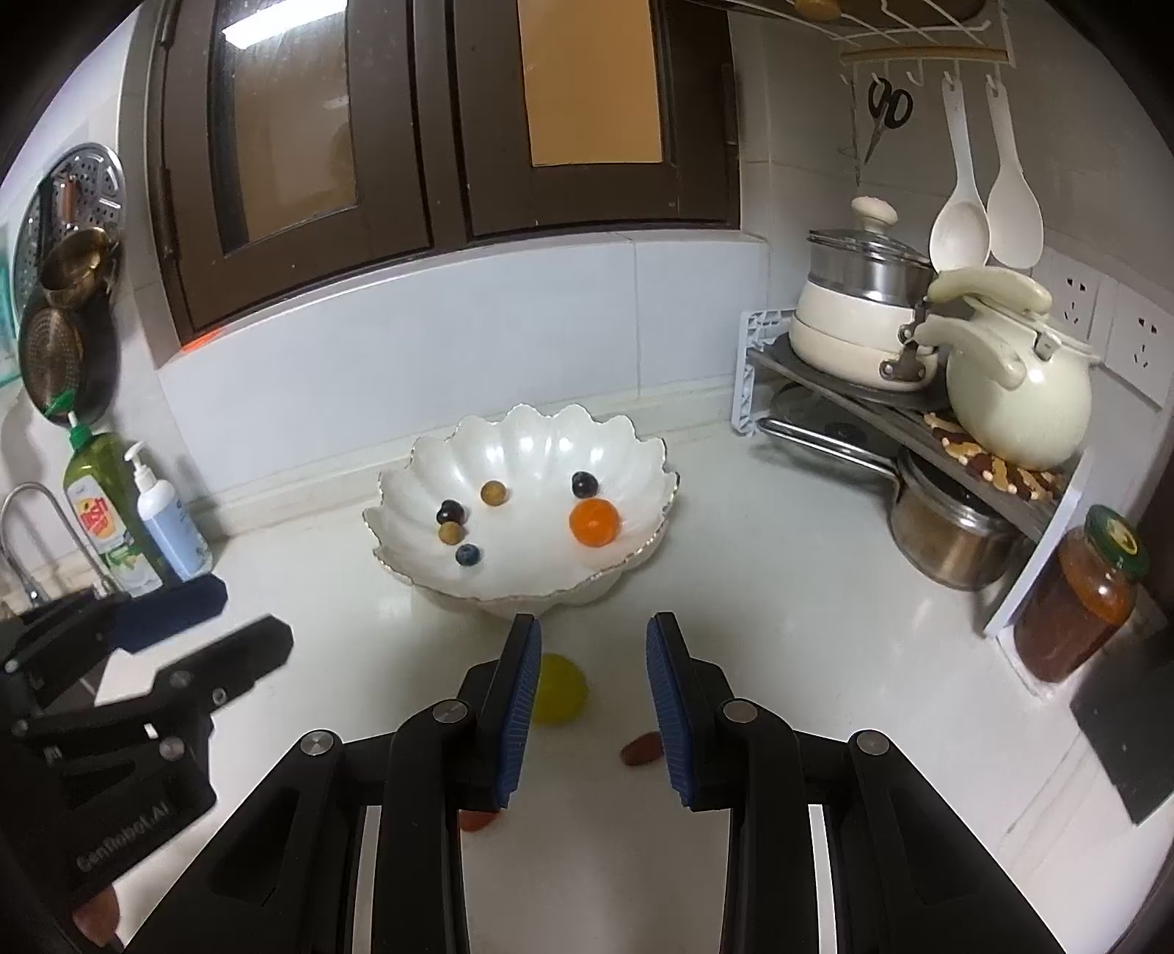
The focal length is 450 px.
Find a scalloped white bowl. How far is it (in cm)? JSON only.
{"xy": [532, 568], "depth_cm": 39.9}
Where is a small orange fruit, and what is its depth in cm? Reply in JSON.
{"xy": [593, 518], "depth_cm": 39.9}
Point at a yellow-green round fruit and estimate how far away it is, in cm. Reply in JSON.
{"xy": [560, 697], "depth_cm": 26.8}
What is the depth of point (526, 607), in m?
0.31
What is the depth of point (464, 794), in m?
0.07
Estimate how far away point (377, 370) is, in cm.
44.5
